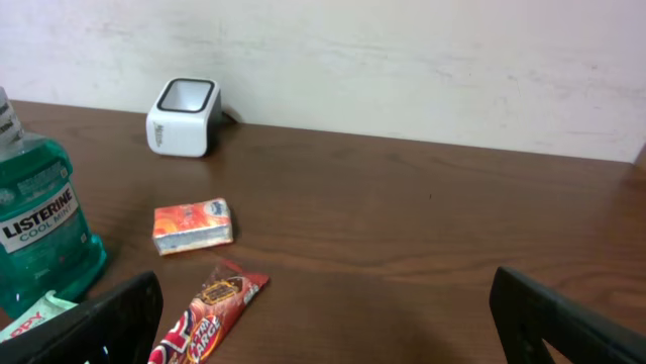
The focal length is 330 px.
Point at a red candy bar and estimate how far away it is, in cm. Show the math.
Pixel: (232, 286)
Edges: (189, 305), (225, 333)
Span in the image = sqrt((225 - 189)**2 + (333 - 305)**2) = 46 px
Physical span ~ 3.4 cm
Distance = focal length * physical span / span in the image = 330 * 3.4 / 46 = 24.4 cm
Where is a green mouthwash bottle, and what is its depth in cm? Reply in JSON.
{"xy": [52, 253], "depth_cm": 23.9}
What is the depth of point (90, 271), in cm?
27.7
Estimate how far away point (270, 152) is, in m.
0.516
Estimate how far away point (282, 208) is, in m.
0.394
